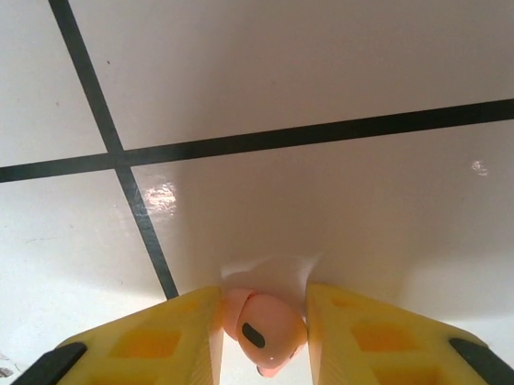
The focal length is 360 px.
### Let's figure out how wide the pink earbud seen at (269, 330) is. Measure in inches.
My estimate is 0.6 in.

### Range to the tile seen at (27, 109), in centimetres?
Looks like 7.8 cm.

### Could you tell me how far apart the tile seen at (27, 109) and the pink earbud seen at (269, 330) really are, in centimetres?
7.5 cm

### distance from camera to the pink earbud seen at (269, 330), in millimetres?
Looks like 88 mm.

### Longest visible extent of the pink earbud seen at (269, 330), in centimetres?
It's about 2.2 cm long.

